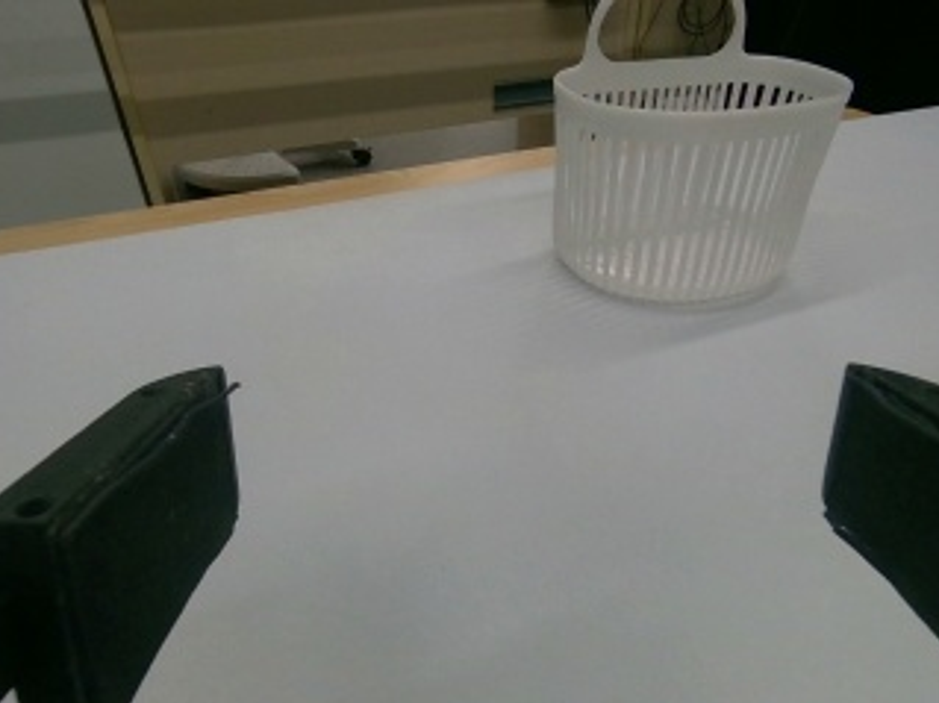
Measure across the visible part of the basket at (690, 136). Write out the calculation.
Physical span ≈ 11.8 cm
Edge pixels: (557, 151), (825, 151)
Span in the image = 825 − 557 = 268 px
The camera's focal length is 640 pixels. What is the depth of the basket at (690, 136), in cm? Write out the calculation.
Distance from the camera = focal length × physical span / span in the image = 640 × 11.8 / 268 = 28.2 cm
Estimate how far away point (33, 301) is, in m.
0.326
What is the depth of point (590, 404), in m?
0.256
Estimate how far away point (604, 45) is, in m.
1.526
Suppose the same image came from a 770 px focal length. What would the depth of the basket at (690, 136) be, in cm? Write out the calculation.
Distance from the camera = focal length × physical span / span in the image = 770 × 11.8 / 268 = 33.9 cm
